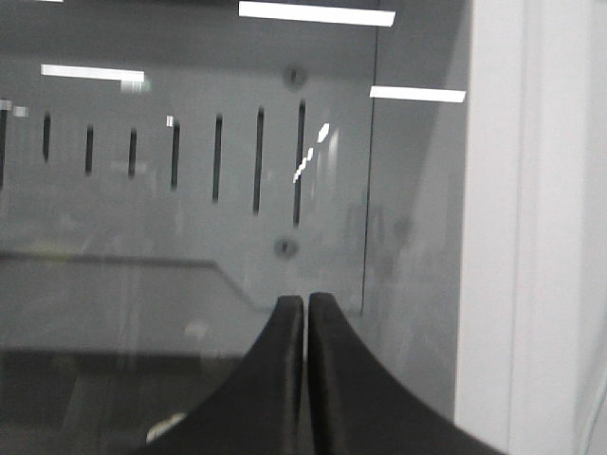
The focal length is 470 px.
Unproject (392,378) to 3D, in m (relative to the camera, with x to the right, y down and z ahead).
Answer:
(0.015, 0.028, 0.080)

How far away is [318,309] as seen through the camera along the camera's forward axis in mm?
107

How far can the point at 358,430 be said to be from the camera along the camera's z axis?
0.063 m

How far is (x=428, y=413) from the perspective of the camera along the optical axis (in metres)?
0.068

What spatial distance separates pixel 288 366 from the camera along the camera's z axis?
0.083 meters

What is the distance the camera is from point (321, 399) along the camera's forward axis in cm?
8.2

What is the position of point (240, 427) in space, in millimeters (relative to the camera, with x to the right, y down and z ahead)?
(-9, 29, 63)

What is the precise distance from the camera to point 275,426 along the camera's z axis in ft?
0.208

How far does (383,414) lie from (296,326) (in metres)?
0.033

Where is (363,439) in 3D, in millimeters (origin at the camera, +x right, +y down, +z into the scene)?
(8, 29, 60)

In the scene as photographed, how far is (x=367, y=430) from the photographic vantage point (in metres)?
0.063

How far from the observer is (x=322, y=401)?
81 millimetres

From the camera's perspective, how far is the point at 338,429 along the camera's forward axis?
0.064 meters
